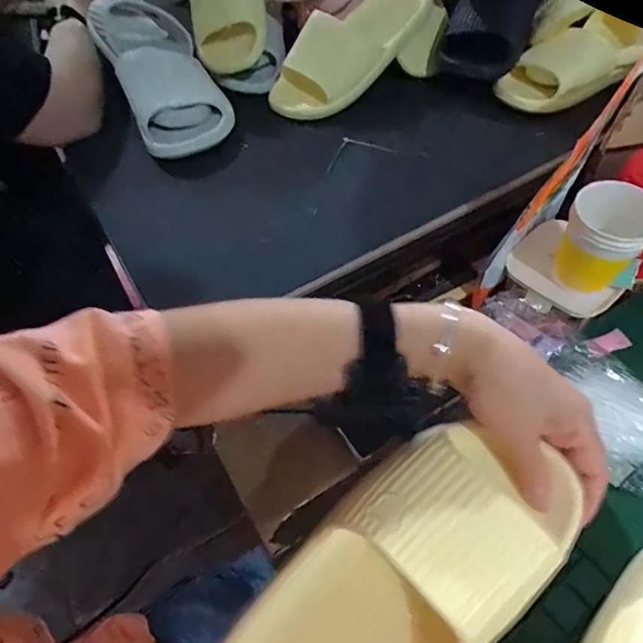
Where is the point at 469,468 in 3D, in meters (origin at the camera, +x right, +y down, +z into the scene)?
(0.086, 0.085, 0.267)

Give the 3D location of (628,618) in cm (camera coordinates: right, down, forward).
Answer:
(16.5, 16.0, 24.7)

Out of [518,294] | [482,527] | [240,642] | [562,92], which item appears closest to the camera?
[482,527]

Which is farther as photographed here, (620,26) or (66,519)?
(620,26)

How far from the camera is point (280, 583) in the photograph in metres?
0.282

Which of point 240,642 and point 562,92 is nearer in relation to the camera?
point 240,642

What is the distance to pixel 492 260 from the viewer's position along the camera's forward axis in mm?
484

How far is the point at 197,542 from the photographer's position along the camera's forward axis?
0.528 meters

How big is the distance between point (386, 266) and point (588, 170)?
251 millimetres

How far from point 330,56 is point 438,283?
328 millimetres

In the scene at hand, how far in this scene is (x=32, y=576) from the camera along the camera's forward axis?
45.0cm

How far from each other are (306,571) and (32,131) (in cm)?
58.8

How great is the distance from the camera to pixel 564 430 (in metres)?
0.266

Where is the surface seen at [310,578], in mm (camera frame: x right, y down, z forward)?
(-6, 154, 279)

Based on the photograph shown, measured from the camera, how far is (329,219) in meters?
0.536

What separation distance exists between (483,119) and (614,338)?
30.7 cm

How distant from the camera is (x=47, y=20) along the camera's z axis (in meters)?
0.614

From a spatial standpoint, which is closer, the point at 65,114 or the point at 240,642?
the point at 240,642

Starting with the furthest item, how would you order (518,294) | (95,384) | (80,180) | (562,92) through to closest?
(80,180) → (562,92) → (518,294) → (95,384)

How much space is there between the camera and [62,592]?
466 millimetres

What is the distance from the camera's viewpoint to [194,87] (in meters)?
0.557

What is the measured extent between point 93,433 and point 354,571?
6.64 inches

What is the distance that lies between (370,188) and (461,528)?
400 millimetres
